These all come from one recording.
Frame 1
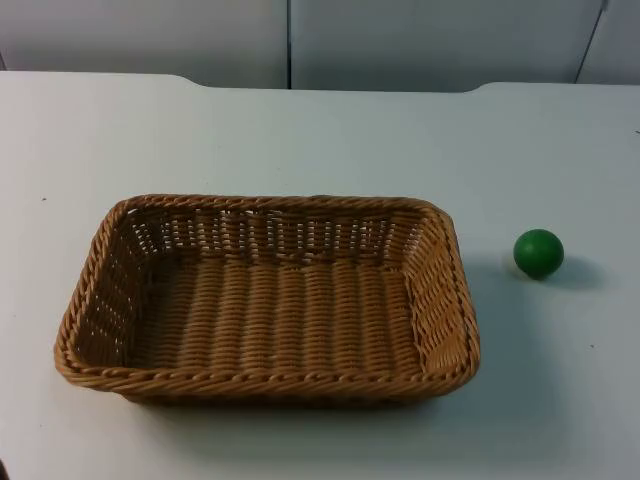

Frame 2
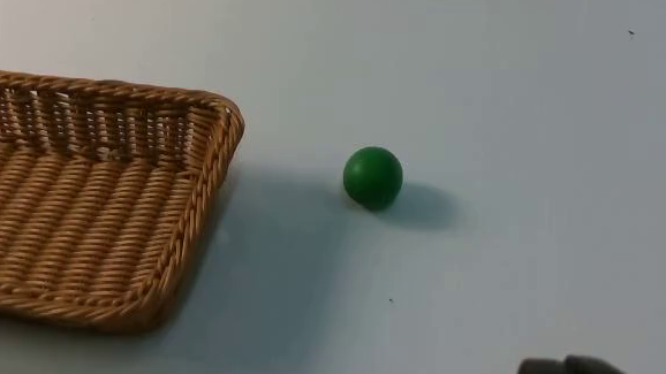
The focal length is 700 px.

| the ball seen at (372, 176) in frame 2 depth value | 49.7 cm |
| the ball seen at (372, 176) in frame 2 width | 4.4 cm |
